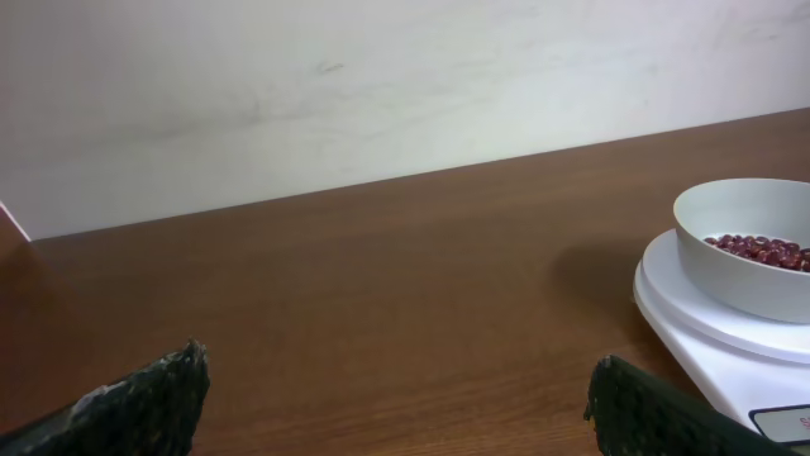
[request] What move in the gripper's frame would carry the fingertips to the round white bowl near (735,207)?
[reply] 253 mm right, 50 mm down, 217 mm forward
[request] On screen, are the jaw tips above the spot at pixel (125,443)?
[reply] Yes
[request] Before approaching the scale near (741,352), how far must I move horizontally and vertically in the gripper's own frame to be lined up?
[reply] 207 mm right, 106 mm down
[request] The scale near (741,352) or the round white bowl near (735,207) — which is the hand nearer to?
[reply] The scale
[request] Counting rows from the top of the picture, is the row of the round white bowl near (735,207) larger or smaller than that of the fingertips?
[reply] Smaller
